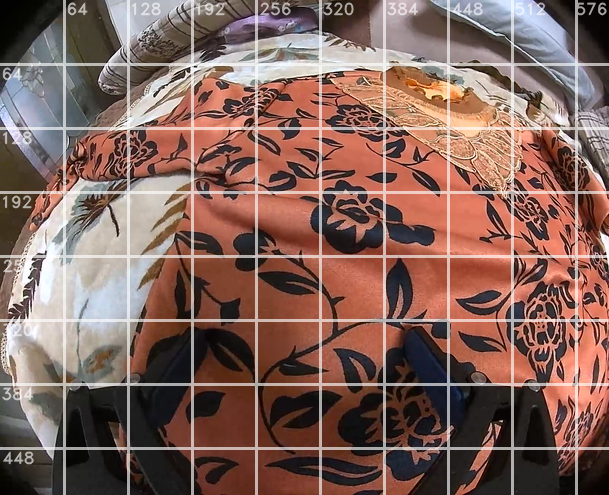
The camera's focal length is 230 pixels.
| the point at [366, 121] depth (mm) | 186 |
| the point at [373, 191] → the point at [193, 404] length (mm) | 159 |
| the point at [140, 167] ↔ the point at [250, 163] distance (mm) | 119 |
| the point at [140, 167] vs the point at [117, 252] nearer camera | point at [117, 252] |
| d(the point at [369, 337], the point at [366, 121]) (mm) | 189 |
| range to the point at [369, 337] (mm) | 99 |
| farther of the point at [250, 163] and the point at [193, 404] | point at [250, 163] |
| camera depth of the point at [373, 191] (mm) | 143 |
